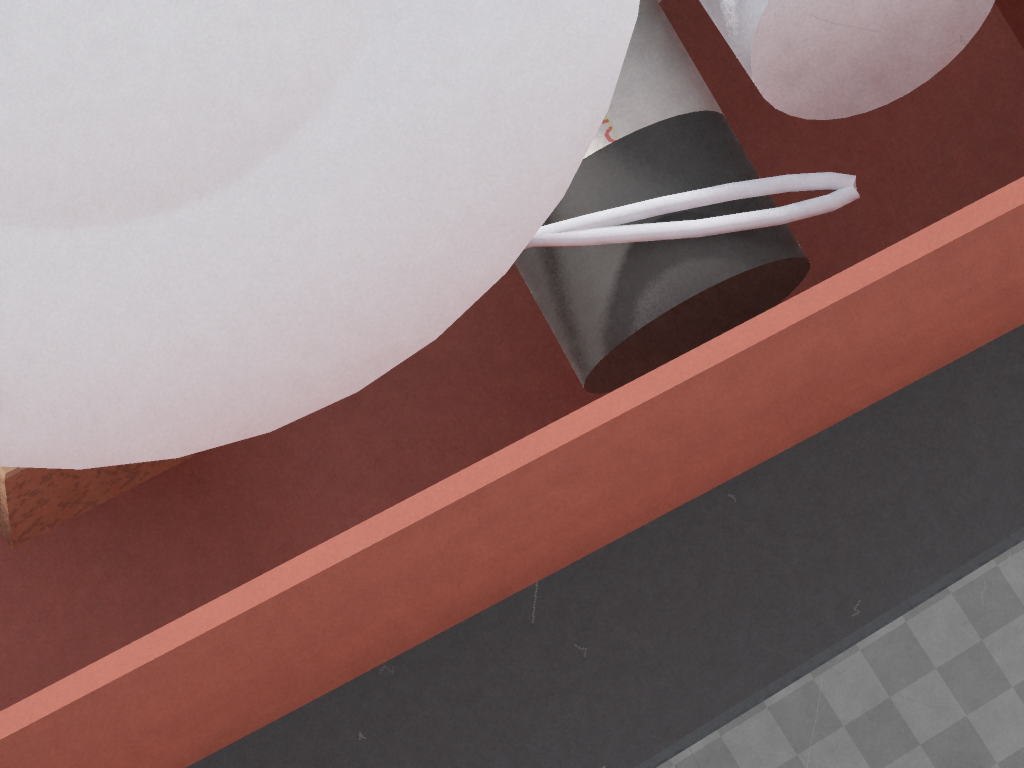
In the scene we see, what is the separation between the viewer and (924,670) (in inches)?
57.96

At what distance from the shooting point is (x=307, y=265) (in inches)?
21.14

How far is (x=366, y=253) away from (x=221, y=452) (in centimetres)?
12.6

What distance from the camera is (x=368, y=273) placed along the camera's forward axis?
0.538m

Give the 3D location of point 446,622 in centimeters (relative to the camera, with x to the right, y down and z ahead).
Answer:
(-1.6, 6.0, 62.5)

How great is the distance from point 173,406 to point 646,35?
0.138 metres

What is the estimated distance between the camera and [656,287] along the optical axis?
1.822 ft

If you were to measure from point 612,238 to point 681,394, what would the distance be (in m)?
0.071

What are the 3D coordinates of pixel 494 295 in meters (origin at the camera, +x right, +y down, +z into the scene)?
(-0.005, -0.023, 0.654)

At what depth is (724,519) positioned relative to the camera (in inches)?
25.36

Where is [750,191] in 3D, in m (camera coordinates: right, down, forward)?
(0.053, -0.043, 0.556)

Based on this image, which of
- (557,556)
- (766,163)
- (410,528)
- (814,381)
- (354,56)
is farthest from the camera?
(766,163)

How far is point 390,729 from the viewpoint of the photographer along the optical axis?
63.3cm

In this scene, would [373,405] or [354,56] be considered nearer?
[354,56]

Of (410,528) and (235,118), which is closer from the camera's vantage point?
(410,528)

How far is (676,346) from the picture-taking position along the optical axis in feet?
1.937

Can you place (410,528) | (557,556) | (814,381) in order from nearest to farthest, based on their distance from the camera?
1. (410,528)
2. (814,381)
3. (557,556)

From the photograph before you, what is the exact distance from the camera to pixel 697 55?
0.668 meters

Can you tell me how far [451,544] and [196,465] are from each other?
145 mm

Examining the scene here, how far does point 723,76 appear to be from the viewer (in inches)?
26.26

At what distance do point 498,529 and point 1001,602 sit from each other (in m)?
0.999

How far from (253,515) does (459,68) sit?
0.164 metres
